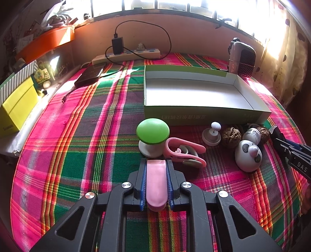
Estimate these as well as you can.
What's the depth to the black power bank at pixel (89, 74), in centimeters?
27 cm
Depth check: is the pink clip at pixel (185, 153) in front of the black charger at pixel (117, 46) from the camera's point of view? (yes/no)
Yes
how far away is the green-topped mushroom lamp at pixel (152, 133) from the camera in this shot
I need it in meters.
0.12 m
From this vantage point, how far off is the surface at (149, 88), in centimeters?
22 cm
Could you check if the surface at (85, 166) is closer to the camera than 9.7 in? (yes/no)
Yes
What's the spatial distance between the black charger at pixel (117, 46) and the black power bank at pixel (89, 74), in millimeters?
173 mm
